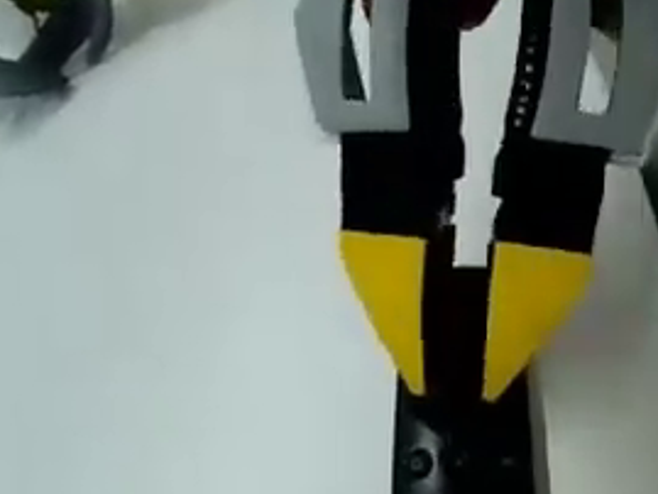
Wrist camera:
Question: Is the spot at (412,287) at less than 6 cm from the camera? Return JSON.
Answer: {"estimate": false}

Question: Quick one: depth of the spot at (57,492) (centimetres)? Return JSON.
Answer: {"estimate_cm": 16.2}

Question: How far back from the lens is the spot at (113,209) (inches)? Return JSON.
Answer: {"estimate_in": 10.7}

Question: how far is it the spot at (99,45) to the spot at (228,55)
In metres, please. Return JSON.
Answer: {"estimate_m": 0.190}

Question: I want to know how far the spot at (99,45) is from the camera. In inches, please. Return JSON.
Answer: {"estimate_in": 18.4}

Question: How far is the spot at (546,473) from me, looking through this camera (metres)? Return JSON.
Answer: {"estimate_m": 0.127}

